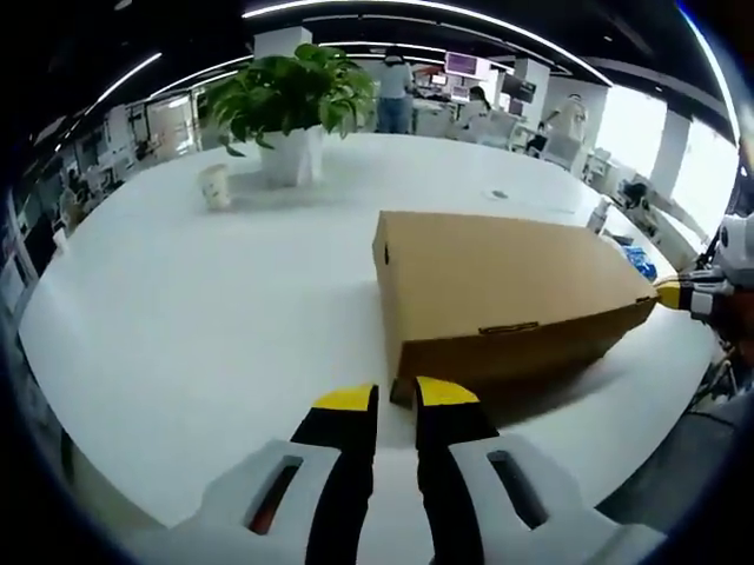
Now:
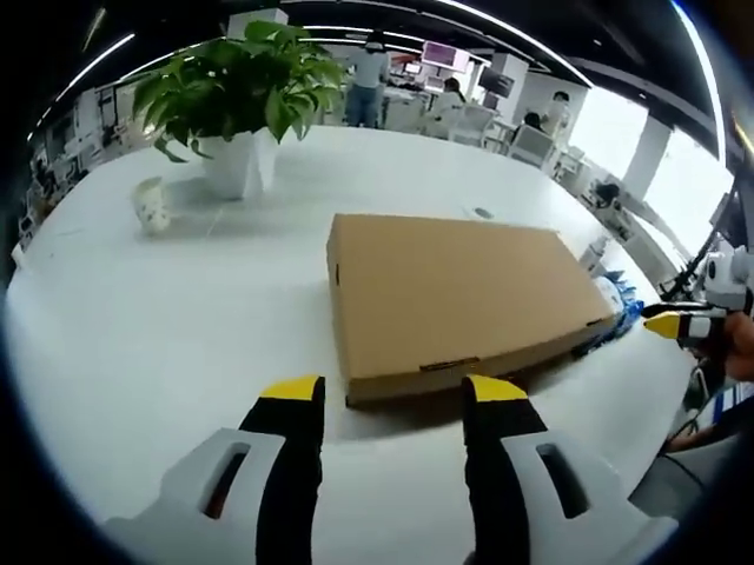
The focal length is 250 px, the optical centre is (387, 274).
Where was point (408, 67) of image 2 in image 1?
[434, 79]
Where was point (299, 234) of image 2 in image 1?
[347, 208]
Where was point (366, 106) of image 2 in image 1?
[396, 117]
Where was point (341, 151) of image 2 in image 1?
[377, 152]
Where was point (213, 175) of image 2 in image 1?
[270, 167]
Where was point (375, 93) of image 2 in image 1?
[402, 104]
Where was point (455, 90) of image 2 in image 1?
[481, 98]
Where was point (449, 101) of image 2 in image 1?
[475, 110]
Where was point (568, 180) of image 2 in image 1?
[597, 183]
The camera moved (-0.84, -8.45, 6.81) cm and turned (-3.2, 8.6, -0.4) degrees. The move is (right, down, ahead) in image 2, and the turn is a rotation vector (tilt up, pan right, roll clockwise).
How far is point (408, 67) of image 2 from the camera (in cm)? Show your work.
In image 1: (434, 79)
Lens distortion: too large to triangulate
Estimated depth ≈ 406.3 cm
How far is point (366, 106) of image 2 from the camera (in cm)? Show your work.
In image 1: (396, 117)
Lens distortion: too large to triangulate
Estimated depth ≈ 221.3 cm
